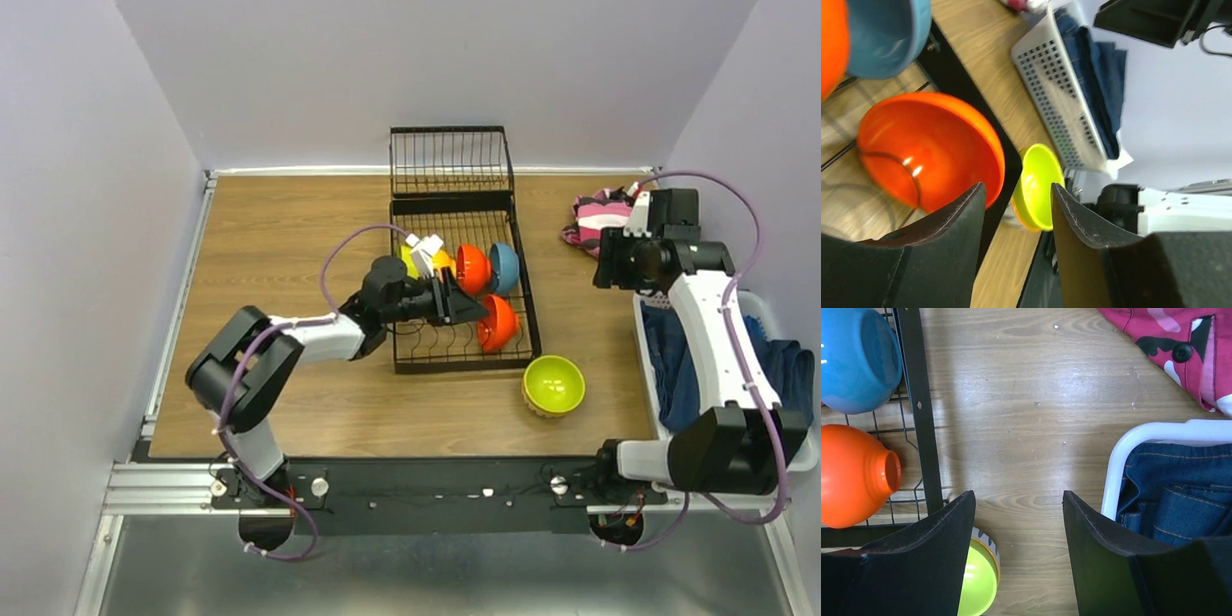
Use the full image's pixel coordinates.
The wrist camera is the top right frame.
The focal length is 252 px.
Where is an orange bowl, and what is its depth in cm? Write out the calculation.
Pixel: (931, 150)
Edge pixels: (859, 152), (1003, 152)
Size in pixels = 1003 − 859 = 144 px
Actual size ≈ 11.1 cm
Distance = focal length × actual size ÷ size in pixels = 252 × 11.1 ÷ 144 = 19.4 cm
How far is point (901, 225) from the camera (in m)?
0.227
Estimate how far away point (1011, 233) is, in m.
0.360
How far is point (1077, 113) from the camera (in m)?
0.442
